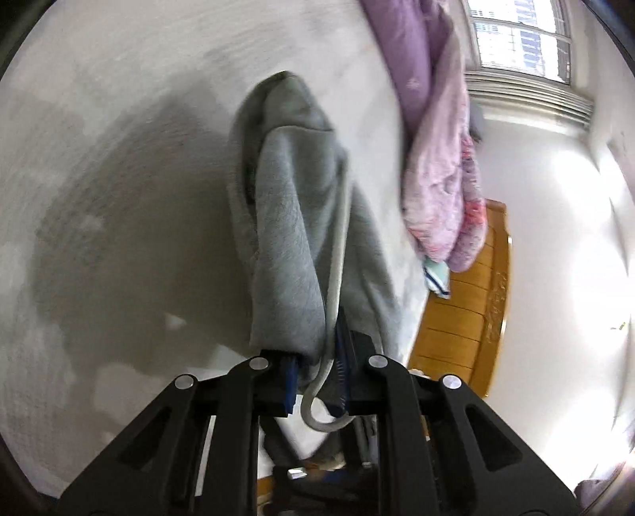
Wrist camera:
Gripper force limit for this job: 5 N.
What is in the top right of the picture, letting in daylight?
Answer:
A window
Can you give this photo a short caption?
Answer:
Robot gripper working with fabric in a bedroom
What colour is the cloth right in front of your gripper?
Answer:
Grey
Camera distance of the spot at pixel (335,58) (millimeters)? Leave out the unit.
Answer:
268
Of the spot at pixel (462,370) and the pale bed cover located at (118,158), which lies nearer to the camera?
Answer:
pale bed cover located at (118,158)
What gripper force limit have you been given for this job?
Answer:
5 N
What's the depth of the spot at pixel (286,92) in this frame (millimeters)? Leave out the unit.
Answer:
106
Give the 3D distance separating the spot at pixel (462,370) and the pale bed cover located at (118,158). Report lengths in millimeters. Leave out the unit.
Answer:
1596
